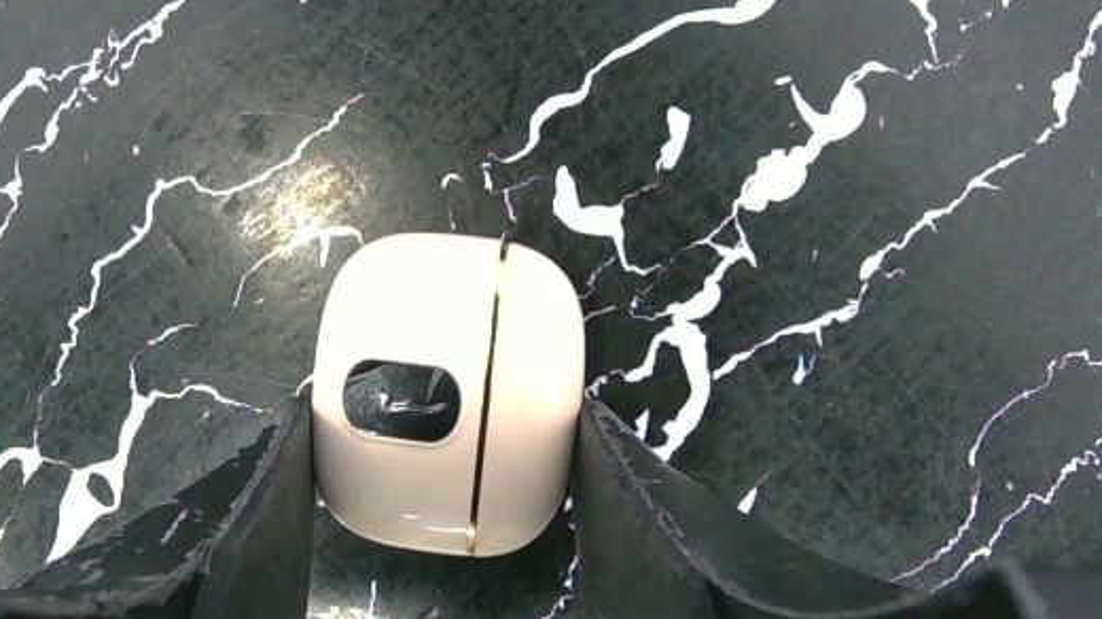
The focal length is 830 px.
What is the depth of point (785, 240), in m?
0.149
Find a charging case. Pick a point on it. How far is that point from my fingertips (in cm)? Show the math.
Where the fingertips would meet: at (447, 418), depth ≈ 14.9 cm
Charging case: at (452, 342), depth ≈ 13.0 cm
Forward = object depth - fingertip depth = 13.0 - 14.9 = -1.9 cm
Right of the fingertips ≈ 0.1 cm
Down from the fingertips ≈ -1.4 cm
Straight-line distance = √(forward² + right² + down²) = √((-1.9)² + 0.1² + (-1.4)²) = 2.4 cm
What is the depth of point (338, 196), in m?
0.155
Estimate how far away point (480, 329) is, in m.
0.130
